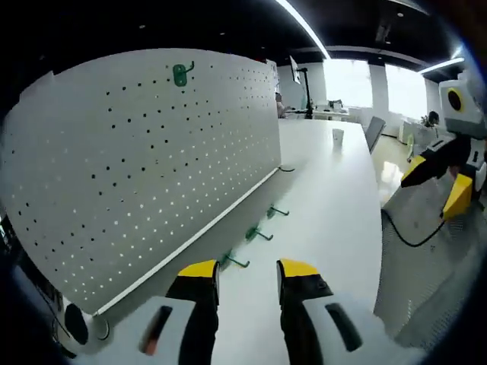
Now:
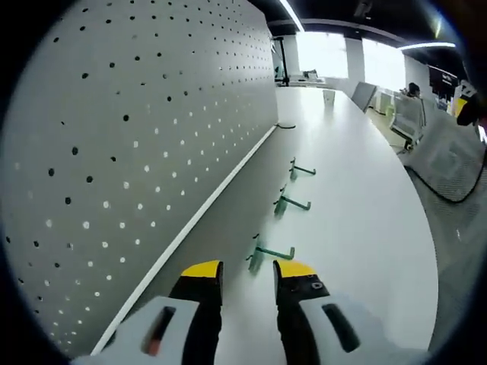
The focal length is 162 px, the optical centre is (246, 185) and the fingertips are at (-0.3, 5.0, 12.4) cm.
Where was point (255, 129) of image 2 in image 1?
[255, 172]
